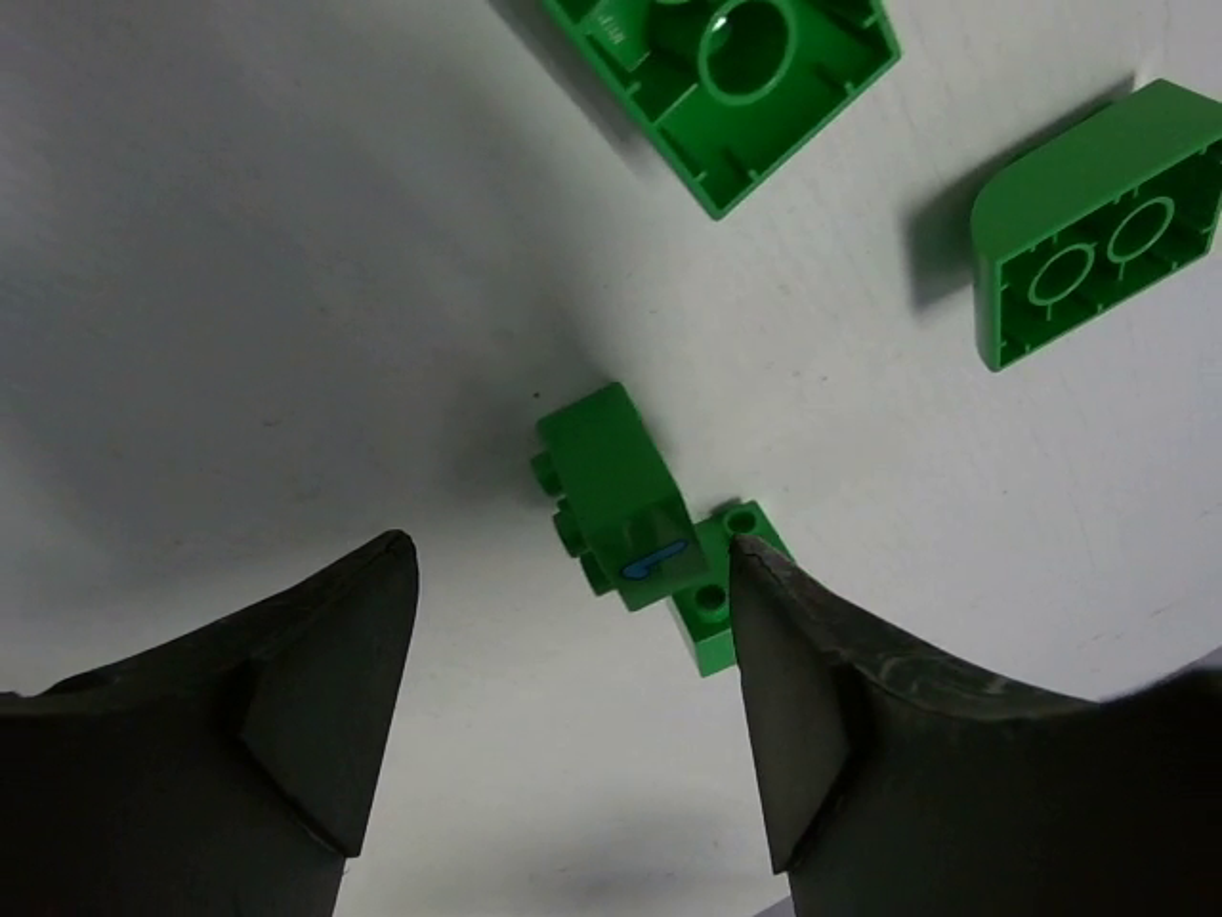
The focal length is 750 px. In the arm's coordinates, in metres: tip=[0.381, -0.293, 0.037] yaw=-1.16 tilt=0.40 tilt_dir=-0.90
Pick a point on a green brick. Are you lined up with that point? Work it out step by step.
Green brick: at (621, 514)
Spot straight below the gripper: (569, 550)
Gap right in the image ≈ 0.007 m
Gap up in the image ≈ 0.018 m
Image right, in the arm's axes = (cos(yaw), sin(yaw)) = (cos(-1.16), sin(-1.16)) = (0.399, -0.917)
Image up, in the arm's axes = (-sin(yaw), cos(yaw)) = (0.917, 0.399)
Move = gap right × image right + gap up × image up = 0.007 × (0.399, -0.917) + 0.018 × (0.917, 0.399) = (0.019, 0.001) m
New position = tip + move = (0.381, -0.293) + (0.019, 0.001) = (0.400, -0.292) m
Length of the move = √(0.019² + 0.001²) = 0.019 m
Lined up (within 0.02 m)? 0.019 < 0.02, so yes
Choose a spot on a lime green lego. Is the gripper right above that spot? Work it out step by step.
Lime green lego: at (1104, 211)
Spot straight below the gripper: (569, 550)
Gap right in the image ≈ 0.105 m
Gap up in the image ≈ 0.053 m
Image right, in the arm's axes = (cos(yaw), sin(yaw)) = (cos(-1.16), sin(-1.16)) = (0.399, -0.917)
Image up, in the arm's axes = (-sin(yaw), cos(yaw)) = (0.917, 0.399)
Move = gap right × image right + gap up × image up = 0.105 × (0.399, -0.917) + 0.053 × (0.917, 0.399) = (0.090, -0.075) m
New position = tip + move = (0.381, -0.293) + (0.090, -0.075) = (0.471, -0.368) m
Length of the move = √(0.090² + (-0.075)²) = 0.117 m
Lined up (within 0.02 m)? 0.117 ≥ 0.02, so no
